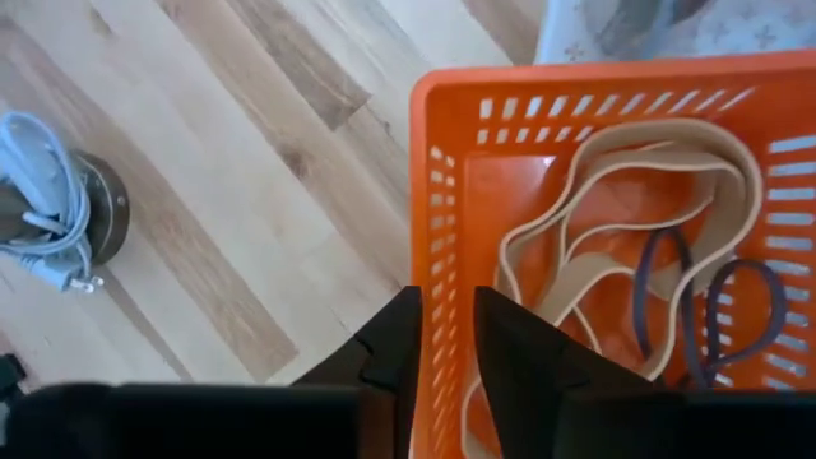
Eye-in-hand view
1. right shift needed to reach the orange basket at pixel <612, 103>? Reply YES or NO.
YES
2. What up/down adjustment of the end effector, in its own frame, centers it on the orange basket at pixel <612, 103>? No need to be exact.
5 centimetres up
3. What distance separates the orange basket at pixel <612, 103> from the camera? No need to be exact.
12 centimetres
